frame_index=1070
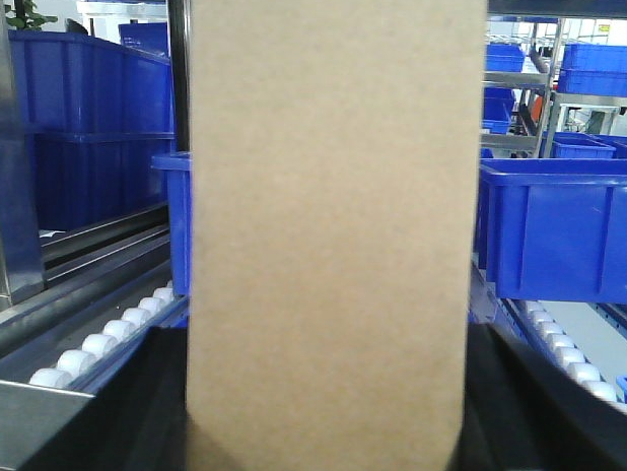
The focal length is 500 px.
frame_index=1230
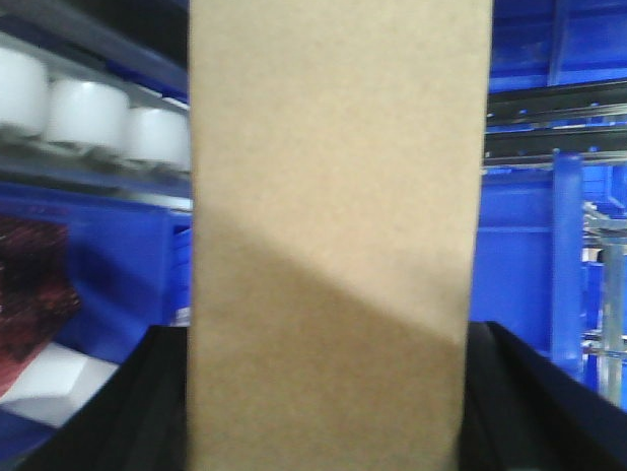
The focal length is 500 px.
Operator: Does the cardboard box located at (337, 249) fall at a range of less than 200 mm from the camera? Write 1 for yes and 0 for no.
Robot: 1
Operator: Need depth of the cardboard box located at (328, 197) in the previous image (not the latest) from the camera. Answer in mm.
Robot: Somewhere near 78 mm.
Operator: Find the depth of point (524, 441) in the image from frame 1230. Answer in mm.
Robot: Somewhere near 75 mm.
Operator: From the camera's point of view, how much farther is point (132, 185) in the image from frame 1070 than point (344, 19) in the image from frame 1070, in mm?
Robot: 889 mm behind.
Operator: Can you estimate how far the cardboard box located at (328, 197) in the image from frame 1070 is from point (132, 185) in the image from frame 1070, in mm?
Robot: Roughly 960 mm in a straight line.
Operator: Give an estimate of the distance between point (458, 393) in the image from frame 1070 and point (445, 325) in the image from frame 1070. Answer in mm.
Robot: roughly 12 mm
